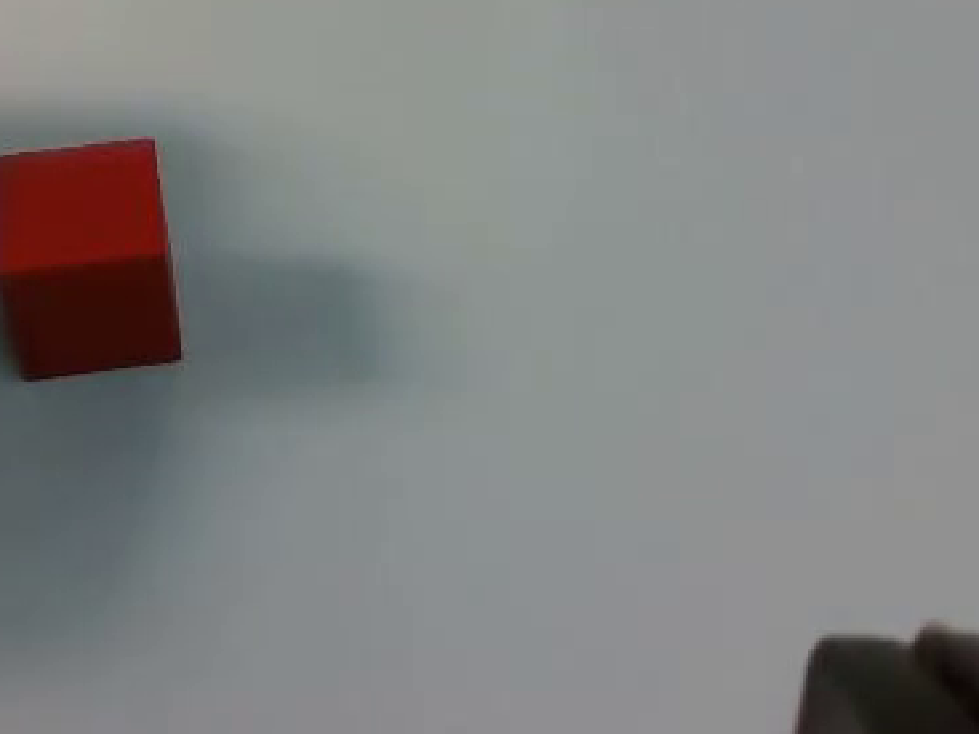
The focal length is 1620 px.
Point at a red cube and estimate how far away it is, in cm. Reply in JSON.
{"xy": [78, 212], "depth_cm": 47.1}
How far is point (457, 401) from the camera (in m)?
0.483
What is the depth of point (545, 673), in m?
0.423
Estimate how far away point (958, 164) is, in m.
0.540
